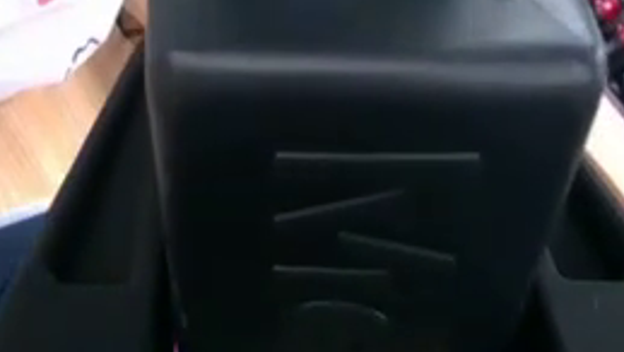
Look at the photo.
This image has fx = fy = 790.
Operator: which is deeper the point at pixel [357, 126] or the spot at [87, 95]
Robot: The spot at [87, 95].
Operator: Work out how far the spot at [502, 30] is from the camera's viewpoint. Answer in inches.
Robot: 2.4in.
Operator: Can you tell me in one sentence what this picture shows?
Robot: A smooth black, block-like form with raised lettering or lines on its face fills most of the view, with light wood, something white and a patch of dark blue at the left, and some red round shapes at the upper right.
